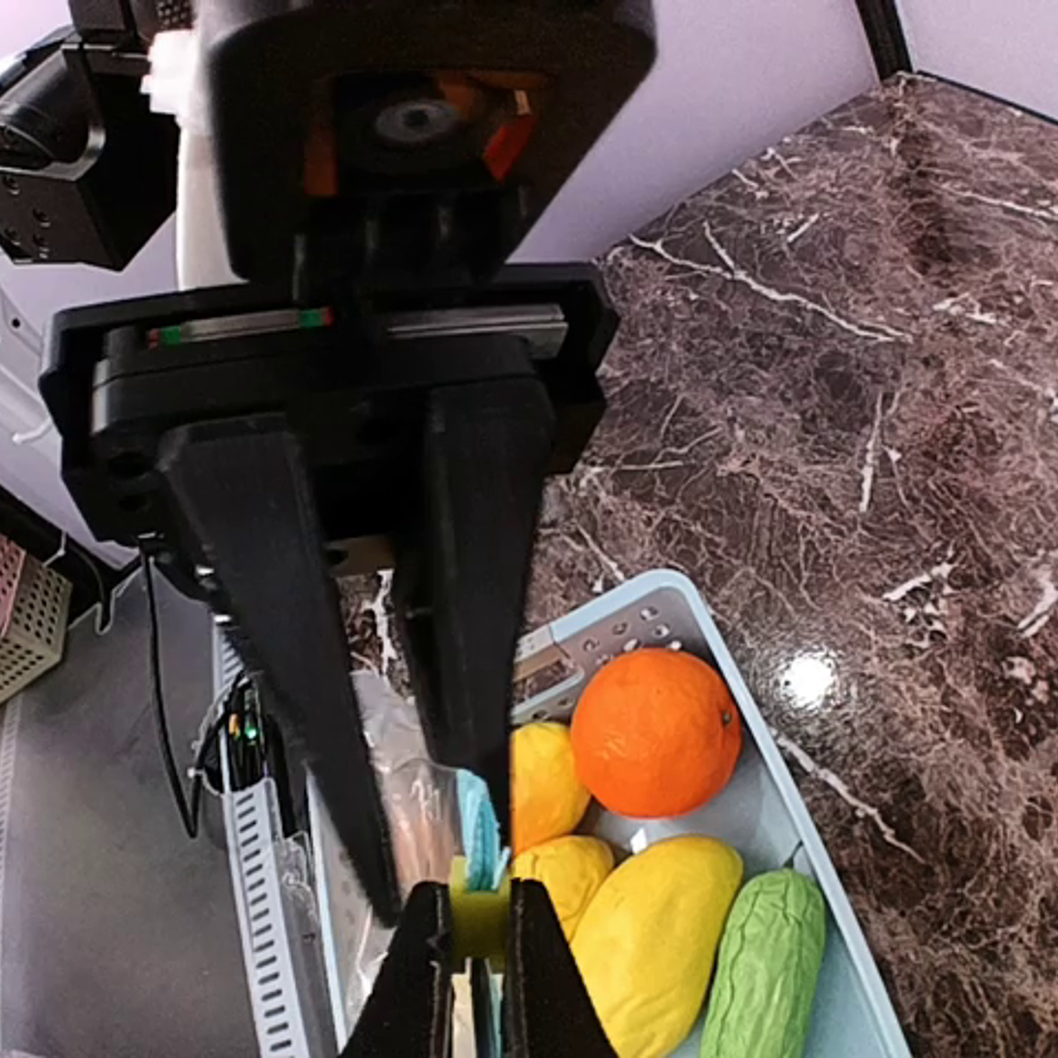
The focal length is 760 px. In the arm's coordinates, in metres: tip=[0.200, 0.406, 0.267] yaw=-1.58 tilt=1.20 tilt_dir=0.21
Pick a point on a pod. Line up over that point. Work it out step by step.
Pod: pixel (761, 970)
Where the gripper would land: (480, 914)
Error right in the picture ≈ 0.001 m
Error up in the picture ≈ 0.005 m (measured in the arm's xy plane; from this camera angle, the point appears below the landing spot)
Picture right, in the arm's axes = (cos(yaw), sin(yaw)) = (cos(-1.58), sin(-1.58)) = (-0.009, -1.000)
Picture up, in the arm's axes = (-sin(yaw), cos(yaw)) = (1.000, -0.009)
Move = error right × picture right + error up × picture up = 0.001 × (-0.009, -1.000) + 0.005 × (1.000, -0.009) = (0.005, -0.001) m
New position = tip + move = (0.200, 0.406) + (0.005, -0.001) = (0.205, 0.405) m
Distance to move = √(0.005² + (-0.001)²) = 0.005 m
Already lined up (within 0.02 m)? 0.005 < 0.02, so yes
